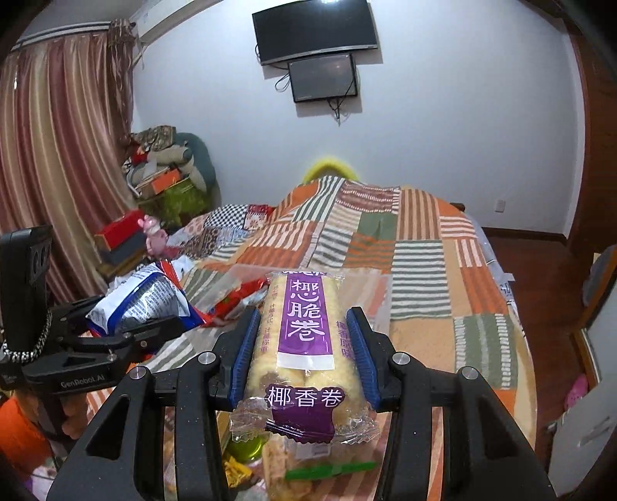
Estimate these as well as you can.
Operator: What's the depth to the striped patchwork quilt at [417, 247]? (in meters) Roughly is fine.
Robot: Approx. 0.53 m
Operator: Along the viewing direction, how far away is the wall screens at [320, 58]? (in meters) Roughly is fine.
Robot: Approx. 1.03 m
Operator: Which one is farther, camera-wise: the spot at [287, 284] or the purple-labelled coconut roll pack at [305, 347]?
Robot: The spot at [287, 284]
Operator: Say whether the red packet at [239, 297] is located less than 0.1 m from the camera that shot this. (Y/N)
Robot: N
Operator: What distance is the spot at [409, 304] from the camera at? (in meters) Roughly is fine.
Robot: Approx. 0.37 m
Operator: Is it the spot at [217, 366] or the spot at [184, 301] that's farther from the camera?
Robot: The spot at [184, 301]
